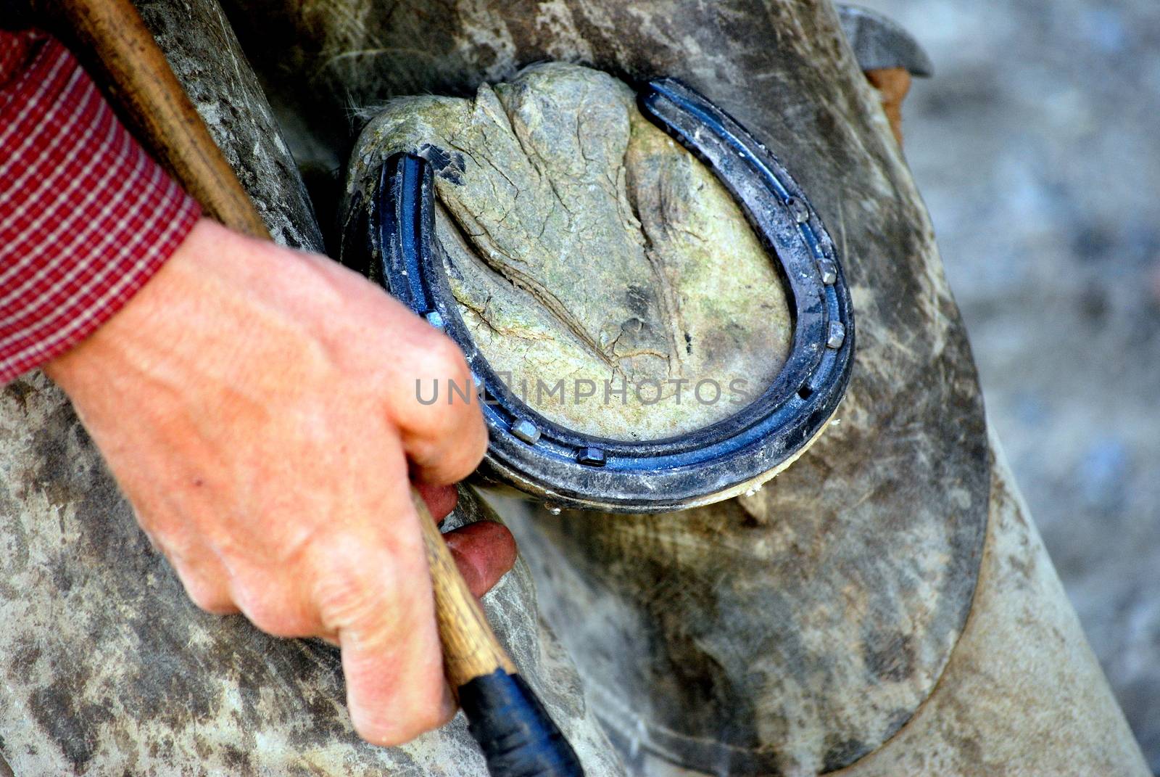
For this image, determine the depth of pixel [378, 416]. (Unit: cm) No need to be exact.
Answer: 36 cm
For this image, determine the depth of pixel [736, 303]. (Unit: cm) No need to be exact.
Answer: 49 cm
For this image, determine the depth of the black wrapped handle grip. (Unit: cm) No need to be exact.
Answer: 38 cm
